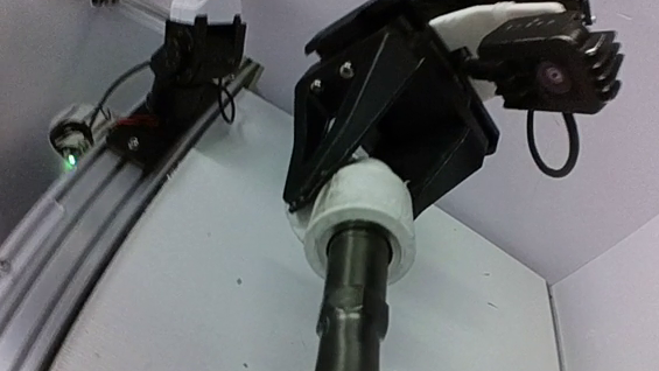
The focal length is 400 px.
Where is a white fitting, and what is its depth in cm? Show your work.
Location: (364, 191)
Edge pixels: (310, 214), (413, 223)
Size in pixels = sqrt((413 - 310)**2 + (223 - 214)**2) = 103 px
Physical size ~ 3.5 cm
Distance = focal length * physical size / size in pixels = 400 * 3.5 / 103 = 13.6 cm
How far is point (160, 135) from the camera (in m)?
0.424
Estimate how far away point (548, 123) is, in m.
0.582
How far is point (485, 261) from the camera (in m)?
0.700
